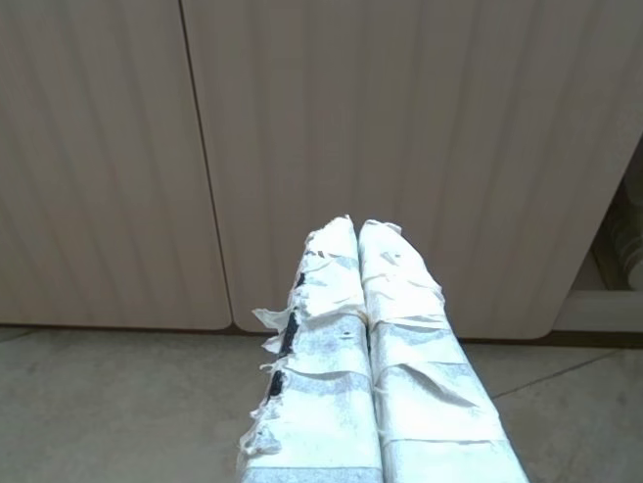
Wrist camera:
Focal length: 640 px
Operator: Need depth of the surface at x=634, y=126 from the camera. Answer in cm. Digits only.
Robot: 60.2
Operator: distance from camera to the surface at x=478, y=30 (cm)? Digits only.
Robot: 53.8
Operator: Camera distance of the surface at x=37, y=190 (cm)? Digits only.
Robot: 68.3
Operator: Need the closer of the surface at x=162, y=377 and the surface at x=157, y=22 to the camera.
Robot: surface at x=157, y=22
